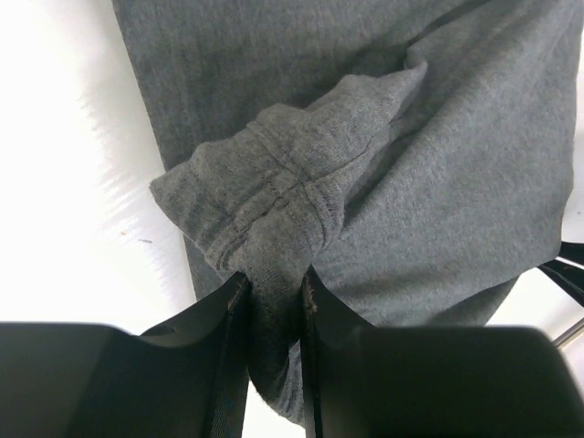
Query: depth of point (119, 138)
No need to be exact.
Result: Around 16 cm
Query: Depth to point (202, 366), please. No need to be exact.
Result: Around 6 cm
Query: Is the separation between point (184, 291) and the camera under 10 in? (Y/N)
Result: Y
